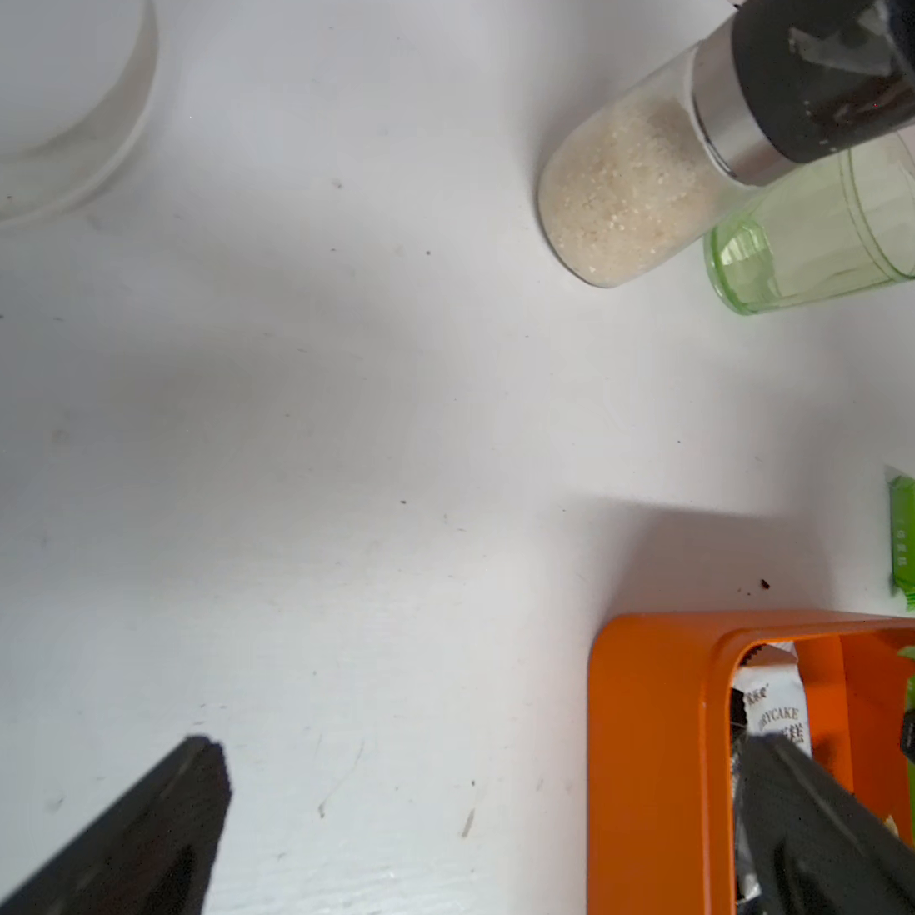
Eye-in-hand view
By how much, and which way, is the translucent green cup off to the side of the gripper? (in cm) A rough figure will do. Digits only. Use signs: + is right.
15
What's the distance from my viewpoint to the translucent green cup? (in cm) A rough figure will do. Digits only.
24
